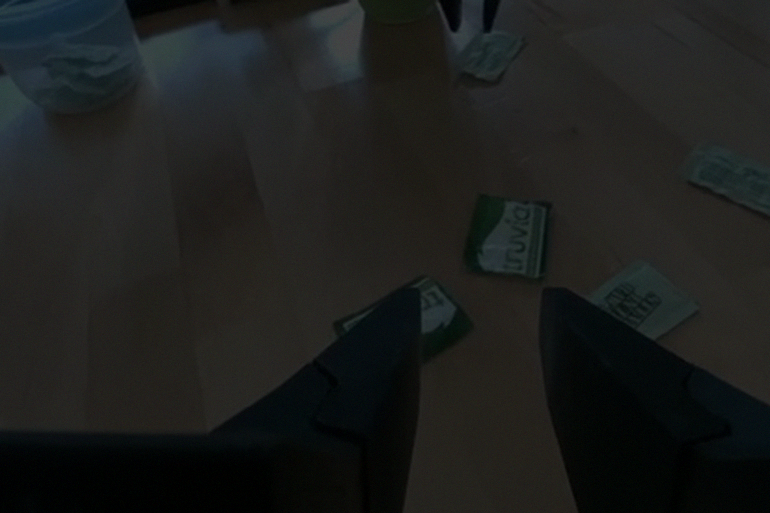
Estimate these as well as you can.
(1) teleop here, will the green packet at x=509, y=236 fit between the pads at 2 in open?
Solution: Yes.
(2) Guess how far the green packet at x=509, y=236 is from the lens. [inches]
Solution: 12.0 in.
